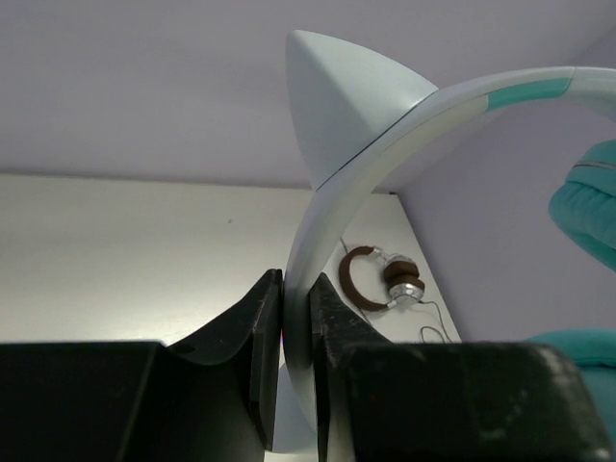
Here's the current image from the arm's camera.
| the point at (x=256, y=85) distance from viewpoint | 56 centimeters |
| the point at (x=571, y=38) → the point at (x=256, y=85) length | 60 centimeters |
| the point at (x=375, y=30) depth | 53 centimeters |
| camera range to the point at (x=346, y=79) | 12 centimeters |
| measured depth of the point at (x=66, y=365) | 3 centimeters |
